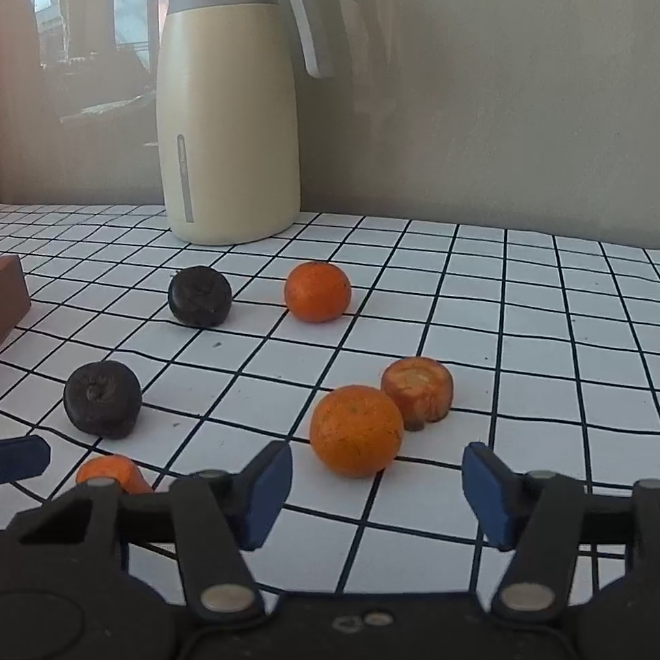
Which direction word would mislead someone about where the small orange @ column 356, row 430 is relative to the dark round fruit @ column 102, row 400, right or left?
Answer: Left.
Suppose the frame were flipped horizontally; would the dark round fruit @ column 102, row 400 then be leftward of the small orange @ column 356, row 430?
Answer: No.
